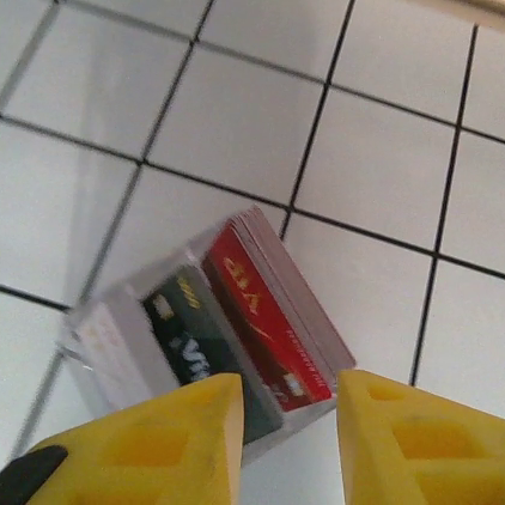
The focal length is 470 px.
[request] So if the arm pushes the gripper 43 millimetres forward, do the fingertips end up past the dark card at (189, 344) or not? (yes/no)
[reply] no
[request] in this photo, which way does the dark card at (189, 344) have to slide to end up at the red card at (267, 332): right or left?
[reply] right
